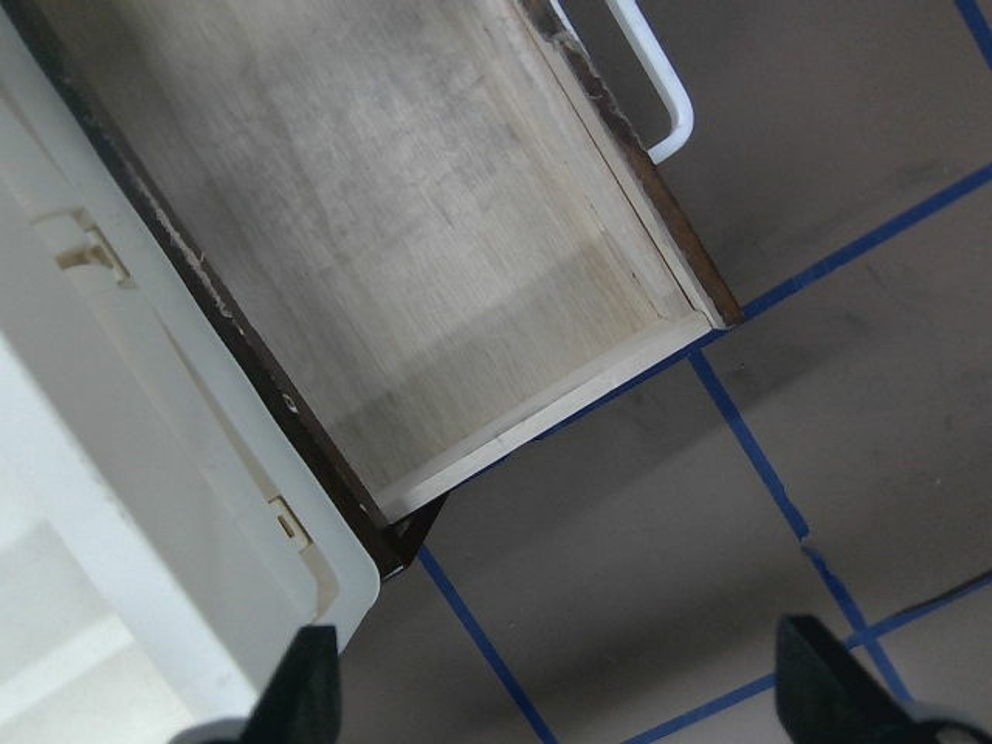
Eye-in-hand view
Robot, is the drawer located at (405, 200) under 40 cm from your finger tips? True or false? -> True.
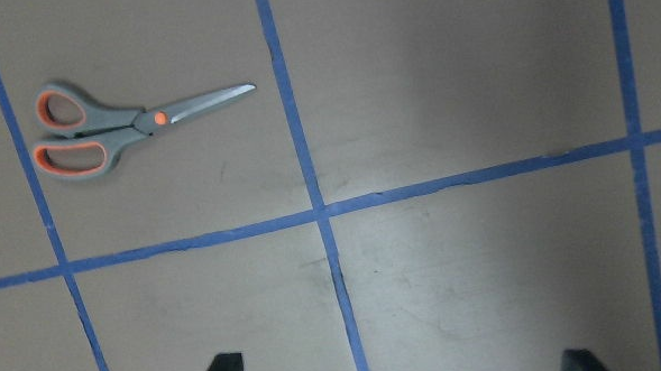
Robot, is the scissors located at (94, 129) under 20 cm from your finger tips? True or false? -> False.
